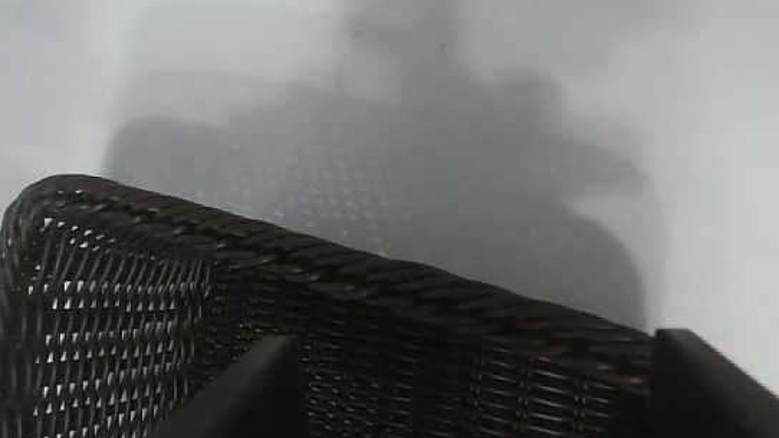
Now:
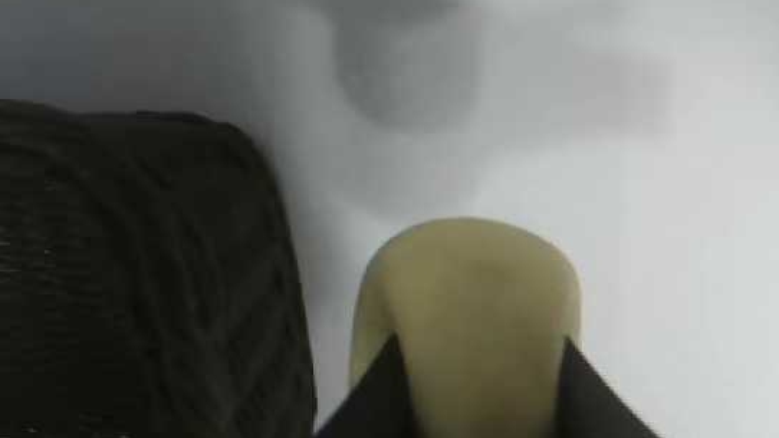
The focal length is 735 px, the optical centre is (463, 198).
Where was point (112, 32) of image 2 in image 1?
[522, 226]
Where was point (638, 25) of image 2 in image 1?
out of view
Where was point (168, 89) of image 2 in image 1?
[557, 286]
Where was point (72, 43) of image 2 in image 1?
[483, 226]
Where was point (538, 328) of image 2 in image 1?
moved
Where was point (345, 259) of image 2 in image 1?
out of view
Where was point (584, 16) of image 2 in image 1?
out of view
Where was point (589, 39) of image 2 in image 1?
out of view
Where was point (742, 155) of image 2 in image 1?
out of view
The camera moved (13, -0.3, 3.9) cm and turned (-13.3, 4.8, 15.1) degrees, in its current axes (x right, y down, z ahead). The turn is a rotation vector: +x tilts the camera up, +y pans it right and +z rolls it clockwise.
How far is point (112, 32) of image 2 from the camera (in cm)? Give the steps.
In image 1: (522, 226)
Lens distortion: small
Without the rotation = (522, 226) rotated by (13.3, -4.8, -15.1) degrees = (444, 47)
Disparity in x = 444 − 112 = 332 px
Pixels from centre = 444 − 463 = -19 px
Depth = (focal length × move right − pixels from centre × move ahead) / disparity = (735 × 13 − (-19) × 3.9) / 332 = (9555 − (-74.1)) / 332 = 9629.1 / 332 = 29.0 cm
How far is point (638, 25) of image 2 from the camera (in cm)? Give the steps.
In image 1: out of view, so can't triangulate
Depth ≈ 25.4 cm
